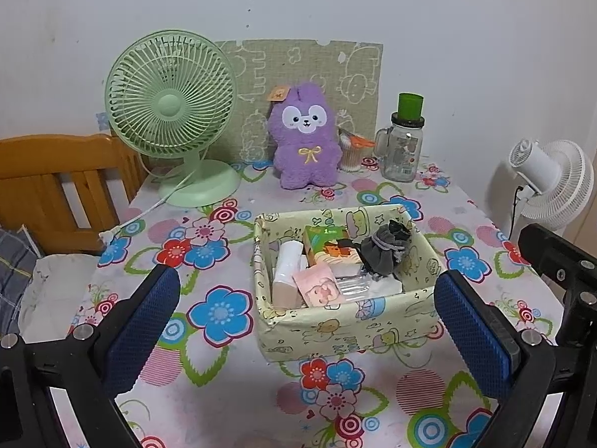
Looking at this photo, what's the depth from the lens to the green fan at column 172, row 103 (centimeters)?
About 41.5 centimeters
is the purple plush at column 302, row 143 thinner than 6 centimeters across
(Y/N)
N
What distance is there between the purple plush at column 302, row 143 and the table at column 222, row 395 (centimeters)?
About 46.1 centimeters
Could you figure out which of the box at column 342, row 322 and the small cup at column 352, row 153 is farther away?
The small cup
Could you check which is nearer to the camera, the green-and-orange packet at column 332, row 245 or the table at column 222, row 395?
The table
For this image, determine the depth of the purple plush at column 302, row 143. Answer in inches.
About 23.5 inches
